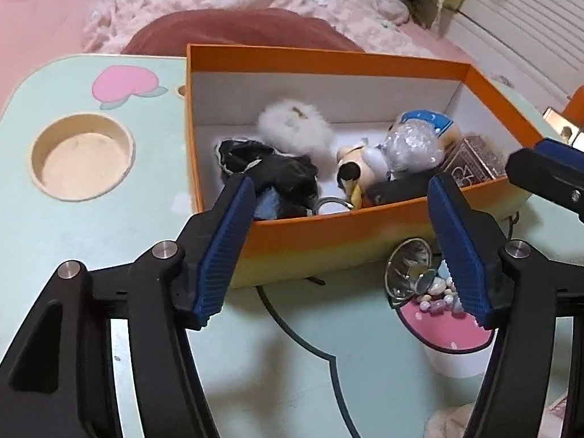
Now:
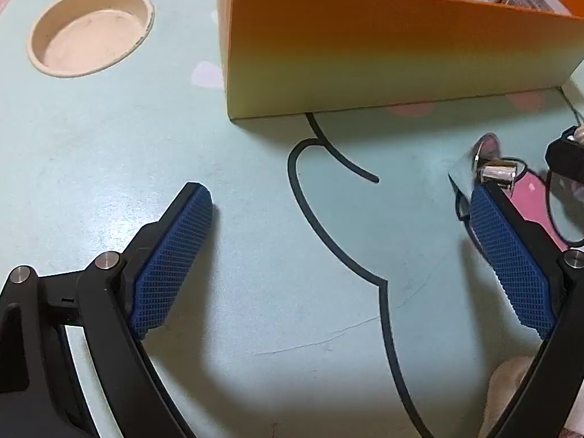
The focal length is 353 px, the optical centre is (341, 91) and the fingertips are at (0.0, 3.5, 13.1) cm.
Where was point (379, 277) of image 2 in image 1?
[329, 354]
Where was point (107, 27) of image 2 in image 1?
[93, 150]
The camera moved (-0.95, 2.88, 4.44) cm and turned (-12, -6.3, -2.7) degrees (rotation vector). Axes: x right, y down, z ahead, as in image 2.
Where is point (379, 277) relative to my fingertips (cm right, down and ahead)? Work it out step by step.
In image 1: (329, 354)
Lens distortion: too large to triangulate
Depth ≈ 11.5 cm
Right of the camera ≈ 1.4 cm
Down from the camera ≈ 6.8 cm
Offset = (right, down, depth) - fingertips = (1.4, 6.8, 11.5) - (0.0, 3.5, 13.1) = (1.4, 3.3, -1.6) cm
Between the fingers? no
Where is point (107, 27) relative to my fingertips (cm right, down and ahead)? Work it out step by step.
In image 1: (93, 150)
Lens distortion: too large to triangulate
Depth ≈ 17.4 cm
Right of the camera ≈ -14.0 cm
Down from the camera ≈ -3.8 cm
Offset = (right, down, depth) - fingertips = (-14.0, -3.8, 17.4) - (0.0, 3.5, 13.1) = (-14.0, -7.3, 4.3) cm
Between the fingers? no
